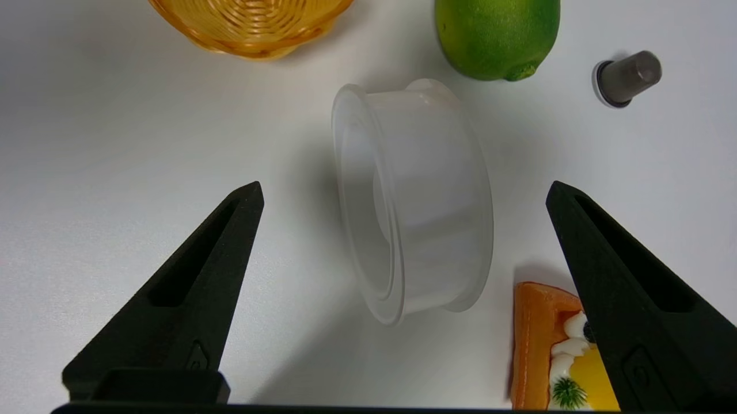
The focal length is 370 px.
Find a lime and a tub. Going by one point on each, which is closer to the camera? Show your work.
Lime: at (498, 35), depth ≈ 19.0 cm
Tub: at (411, 201), depth ≈ 12.4 cm
Compare the depths: 12.4 < 19.0
Closer: tub
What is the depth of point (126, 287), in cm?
19.1
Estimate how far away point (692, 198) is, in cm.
28.8
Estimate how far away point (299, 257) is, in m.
0.215
